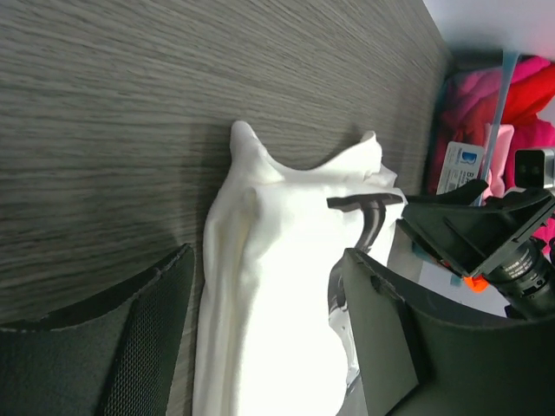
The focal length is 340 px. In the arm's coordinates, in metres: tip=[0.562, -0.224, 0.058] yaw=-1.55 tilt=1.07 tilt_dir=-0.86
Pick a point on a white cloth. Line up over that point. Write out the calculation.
White cloth: at (272, 359)
Spot straight below the gripper: (251, 246)
Error right in the picture ≈ 0.016 m
Error up in the picture ≈ -0.073 m
Picture right, in the arm's axes = (cos(yaw), sin(yaw)) = (cos(-1.55), sin(-1.55)) = (0.021, -1.000)
Picture up, in the arm's axes = (-sin(yaw), cos(yaw)) = (1.000, 0.021)
Move = error right × picture right + error up × picture up = 0.016 × (0.021, -1.000) + (-0.073) × (1.000, 0.021) = (-0.073, -0.018) m
Target = tip + move = (0.562, -0.224) + (-0.073, -0.018) = (0.489, -0.242) m
Length of the move = √((-0.073)² + (-0.018)²) = 0.075 m
Lined up to begin with (within 0.02 m)? 0.075 ≥ 0.02, so no
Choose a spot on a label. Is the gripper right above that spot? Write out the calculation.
Label: at (463, 158)
Spot straight below the gripper: (251, 246)
Error right in the picture ≈ 0.432 m
Error up in the picture ≈ -0.003 m
Picture right, in the arm's axes = (cos(yaw), sin(yaw)) = (cos(-1.55), sin(-1.55)) = (0.021, -1.000)
Picture up, in the arm's axes = (-sin(yaw), cos(yaw)) = (1.000, 0.021)
Move = error right × picture right + error up × picture up = 0.432 × (0.021, -1.000) + (-0.003) × (1.000, 0.021) = (0.006, -0.432) m
Target = tip + move = (0.562, -0.224) + (0.006, -0.432) = (0.568, -0.656) m
Length of the move = √(0.006² + (-0.432)²) = 0.432 m
Lined up (within 0.02 m)? 0.432 ≥ 0.02, so no
